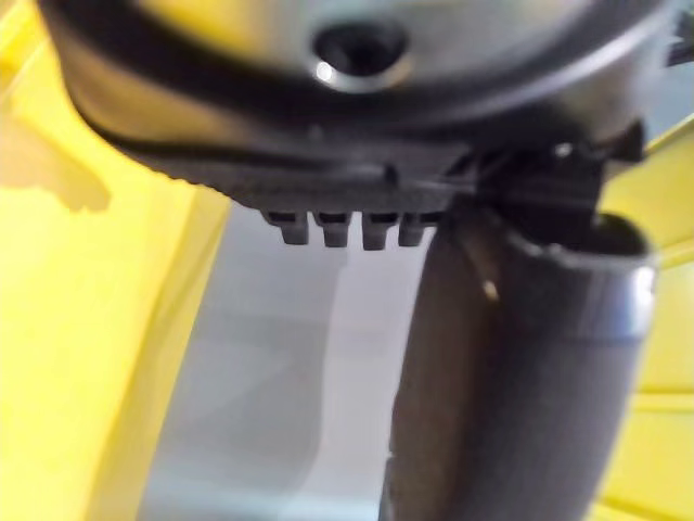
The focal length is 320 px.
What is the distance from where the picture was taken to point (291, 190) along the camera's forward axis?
6.2cm

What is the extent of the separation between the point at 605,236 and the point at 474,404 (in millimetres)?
29

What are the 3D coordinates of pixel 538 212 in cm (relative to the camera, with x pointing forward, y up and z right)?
(4.7, 1.0, 2.5)

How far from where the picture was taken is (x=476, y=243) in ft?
0.155

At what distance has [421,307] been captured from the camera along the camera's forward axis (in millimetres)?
63

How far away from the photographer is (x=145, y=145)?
4.7 centimetres

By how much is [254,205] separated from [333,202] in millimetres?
20

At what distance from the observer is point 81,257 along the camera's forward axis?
225 millimetres

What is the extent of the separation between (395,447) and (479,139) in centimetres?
6.6

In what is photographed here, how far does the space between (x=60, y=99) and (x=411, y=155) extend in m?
0.230

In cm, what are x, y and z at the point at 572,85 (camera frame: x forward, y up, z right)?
(4.1, 2.5, 2.7)

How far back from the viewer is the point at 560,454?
0.046 metres

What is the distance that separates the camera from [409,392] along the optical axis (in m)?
0.067

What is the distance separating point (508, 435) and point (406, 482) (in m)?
0.032

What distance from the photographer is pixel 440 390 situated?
0.179 ft

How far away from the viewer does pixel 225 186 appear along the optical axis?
5.9 cm

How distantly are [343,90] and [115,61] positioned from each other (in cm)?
2.8

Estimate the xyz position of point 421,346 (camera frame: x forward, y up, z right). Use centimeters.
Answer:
(6.2, -1.3, 1.1)
